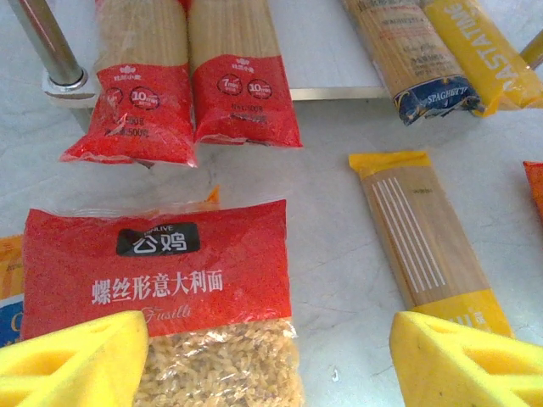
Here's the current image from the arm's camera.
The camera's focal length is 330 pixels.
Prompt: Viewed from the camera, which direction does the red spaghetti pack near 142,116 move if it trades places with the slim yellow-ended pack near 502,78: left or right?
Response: right

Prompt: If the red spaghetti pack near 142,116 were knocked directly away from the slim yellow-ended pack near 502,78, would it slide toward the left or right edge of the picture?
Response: left

